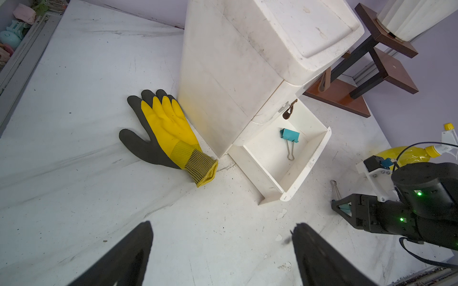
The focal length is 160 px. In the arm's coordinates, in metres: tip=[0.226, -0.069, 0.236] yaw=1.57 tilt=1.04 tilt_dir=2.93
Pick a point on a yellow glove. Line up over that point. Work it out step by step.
Yellow glove: pixel (177, 140)
Spot straight below the gripper: (182, 238)
Offset right in the picture ~ -0.035 m
Offset up in the picture ~ 0.158 m
Picture right, in the arm's axes = (cos(yaw), sin(yaw)) = (cos(1.57), sin(1.57)) = (0.001, 1.000)
Picture up, in the arm's axes = (-sin(yaw), cos(yaw)) = (-1.000, 0.001)
Move = offset right * picture right + offset up * picture up = -0.035 * (0.001, 1.000) + 0.158 * (-1.000, 0.001) = (-0.158, -0.035) m
Goal = tip + move = (0.226, -0.069) + (-0.158, -0.035) = (0.068, -0.104) m
Length of the move = sqrt((-0.158)**2 + (-0.035)**2) = 0.162 m
Lined up already (within 0.02 m)? 0.162 >= 0.02, so no
